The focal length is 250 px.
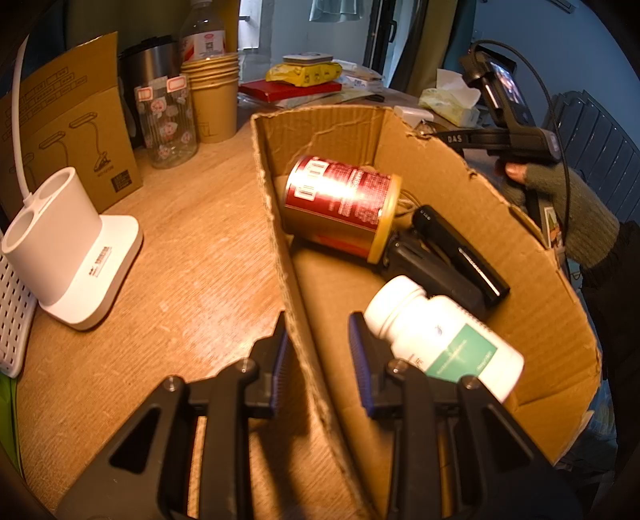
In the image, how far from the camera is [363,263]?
0.521 ft

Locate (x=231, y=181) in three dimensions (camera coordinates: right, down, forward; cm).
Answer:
(-8.2, -7.2, 21.4)

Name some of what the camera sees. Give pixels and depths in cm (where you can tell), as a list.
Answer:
- red can (340, 204): 12.4 cm
- white pill bottle (444, 340): 8.4 cm
- cardboard box (532, 288)
- black stapler (432, 267): 11.9 cm
- brown carton (68, 124)

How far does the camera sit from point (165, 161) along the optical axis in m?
0.22

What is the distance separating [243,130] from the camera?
296mm

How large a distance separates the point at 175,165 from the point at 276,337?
0.24 m

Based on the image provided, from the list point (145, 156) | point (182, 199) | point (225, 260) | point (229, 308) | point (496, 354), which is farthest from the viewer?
point (145, 156)

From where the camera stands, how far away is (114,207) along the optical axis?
18.3cm

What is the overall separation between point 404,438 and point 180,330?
0.410 ft

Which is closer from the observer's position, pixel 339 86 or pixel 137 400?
pixel 137 400

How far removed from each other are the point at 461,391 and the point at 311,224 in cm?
10.8

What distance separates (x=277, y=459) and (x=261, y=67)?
2.43 metres

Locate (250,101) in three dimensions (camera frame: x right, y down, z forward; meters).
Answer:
(-0.120, -0.278, 0.361)

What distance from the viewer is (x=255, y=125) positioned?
0.483 ft

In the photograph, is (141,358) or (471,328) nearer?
(471,328)

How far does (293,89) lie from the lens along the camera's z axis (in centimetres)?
33.5

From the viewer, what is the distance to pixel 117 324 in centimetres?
11.4

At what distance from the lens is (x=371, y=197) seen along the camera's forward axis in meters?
0.12
